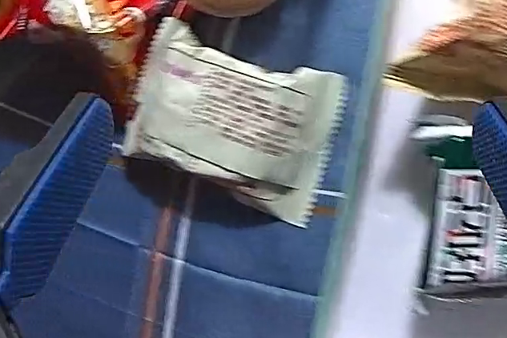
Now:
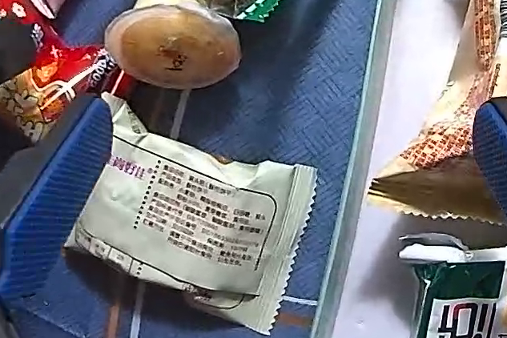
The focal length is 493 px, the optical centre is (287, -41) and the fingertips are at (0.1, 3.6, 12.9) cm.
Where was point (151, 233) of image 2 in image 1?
[205, 129]
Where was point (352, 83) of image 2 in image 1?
[372, 8]
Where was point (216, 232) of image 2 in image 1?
[261, 125]
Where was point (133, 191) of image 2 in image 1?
[190, 95]
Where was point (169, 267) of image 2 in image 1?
[220, 159]
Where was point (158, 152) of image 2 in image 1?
[213, 61]
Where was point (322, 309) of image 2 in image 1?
[348, 206]
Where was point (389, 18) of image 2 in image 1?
out of view
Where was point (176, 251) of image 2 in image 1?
[227, 144]
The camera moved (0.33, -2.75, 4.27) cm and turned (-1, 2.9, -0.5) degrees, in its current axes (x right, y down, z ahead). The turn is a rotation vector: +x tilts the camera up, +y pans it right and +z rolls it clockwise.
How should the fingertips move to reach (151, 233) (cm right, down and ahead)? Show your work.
Match in image 1: (205, 129)
Lens distortion: too large to triangulate
Depth ≈ 14.1 cm
Right of the camera ≈ -4.5 cm
Down from the camera ≈ 9.1 cm
Offset = (right, down, depth) - fingertips = (-4.5, 9.1, 14.1) - (0.1, 3.6, 12.9) = (-4.6, 5.5, 1.2) cm
Between the fingers? no
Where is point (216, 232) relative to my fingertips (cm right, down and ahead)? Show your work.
Match in image 1: (261, 125)
Lens distortion: too large to triangulate
Depth ≈ 14.1 cm
Right of the camera ≈ -2.3 cm
Down from the camera ≈ 8.8 cm
Offset = (right, down, depth) - fingertips = (-2.3, 8.8, 14.1) - (0.1, 3.6, 12.9) = (-2.4, 5.2, 1.2) cm
Between the fingers? no
